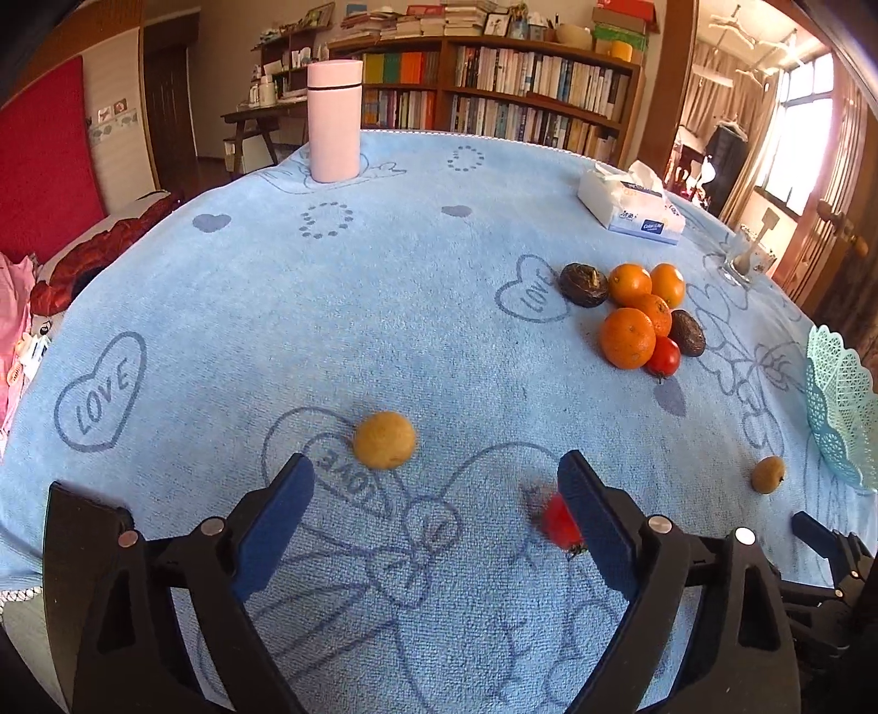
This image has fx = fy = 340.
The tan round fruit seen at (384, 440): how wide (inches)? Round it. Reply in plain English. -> For the tan round fruit seen at (384, 440), the width is 1 inch.
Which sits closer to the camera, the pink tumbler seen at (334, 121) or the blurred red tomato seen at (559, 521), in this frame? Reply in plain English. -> Comparing the pink tumbler seen at (334, 121) with the blurred red tomato seen at (559, 521), the nearer to the camera is the blurred red tomato.
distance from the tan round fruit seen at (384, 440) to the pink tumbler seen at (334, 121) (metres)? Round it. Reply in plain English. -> The pink tumbler seen at (334, 121) lies at a distance from the tan round fruit seen at (384, 440) of about 0.36 metres.
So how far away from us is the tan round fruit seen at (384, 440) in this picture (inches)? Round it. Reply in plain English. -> The range from the camera to the tan round fruit seen at (384, 440) is 5 inches.
